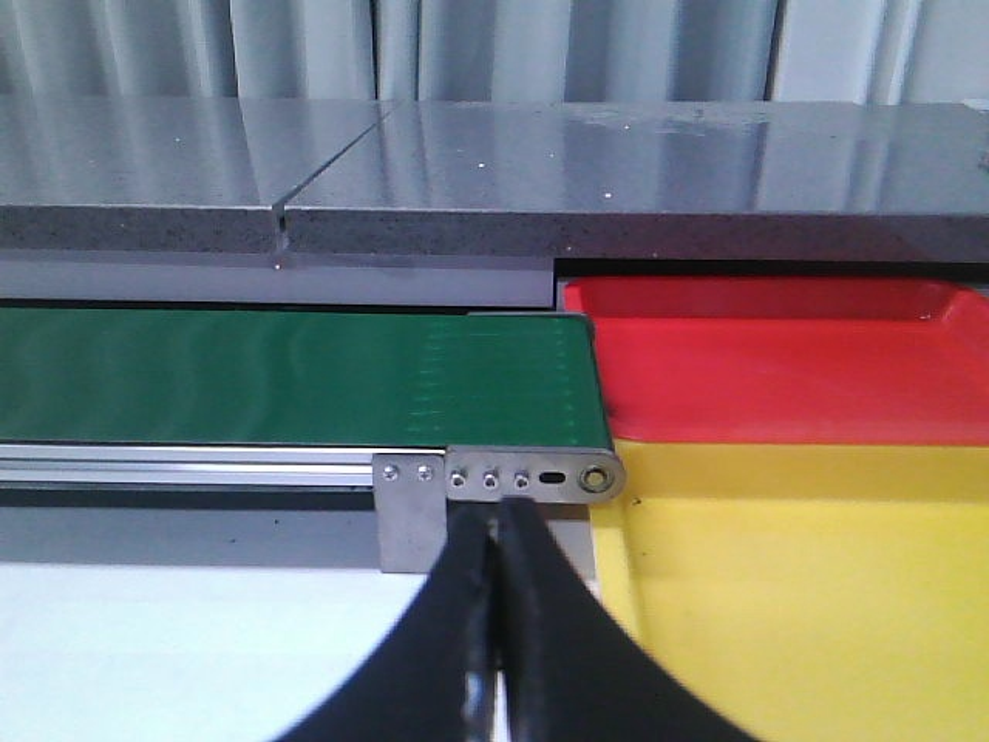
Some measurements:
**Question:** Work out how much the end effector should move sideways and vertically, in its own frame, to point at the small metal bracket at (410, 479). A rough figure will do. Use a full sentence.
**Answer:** The alignment correction needed for the small metal bracket at (410, 479) in the gripper's own frame is 4 cm to the left and 10 cm down.

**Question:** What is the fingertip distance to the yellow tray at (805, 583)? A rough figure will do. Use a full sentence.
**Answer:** The Euclidean distance from the gripper fingertips to the yellow tray at (805, 583) is 29 cm.

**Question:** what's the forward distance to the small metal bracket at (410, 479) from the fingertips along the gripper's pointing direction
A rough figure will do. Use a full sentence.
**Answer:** Along the tool axis, the small metal bracket at (410, 479) sits beyond the tool tip by 20 cm.

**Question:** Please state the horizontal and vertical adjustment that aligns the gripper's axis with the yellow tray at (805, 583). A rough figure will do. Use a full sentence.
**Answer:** The in-plane displacement from the gripper axis to the yellow tray at (805, 583) amounts to 14 cm to the right and 15 cm down.

